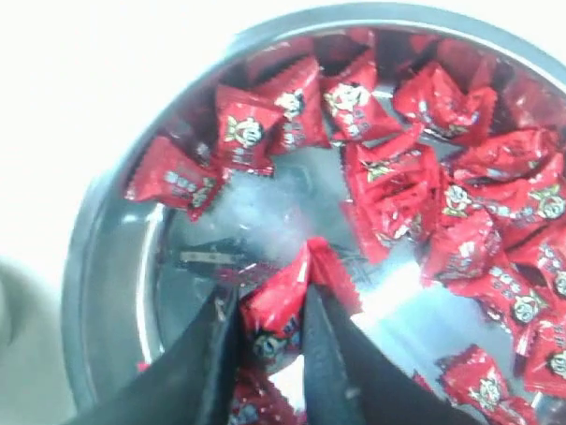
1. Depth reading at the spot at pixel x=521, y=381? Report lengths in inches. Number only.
8.1
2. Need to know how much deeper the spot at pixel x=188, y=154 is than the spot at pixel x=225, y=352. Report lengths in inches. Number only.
4.0
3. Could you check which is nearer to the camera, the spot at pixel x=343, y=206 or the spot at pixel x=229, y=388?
spot at pixel x=229, y=388
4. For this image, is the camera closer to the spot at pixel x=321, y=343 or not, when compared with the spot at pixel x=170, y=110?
yes
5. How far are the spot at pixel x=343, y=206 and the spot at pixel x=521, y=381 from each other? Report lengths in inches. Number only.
4.2
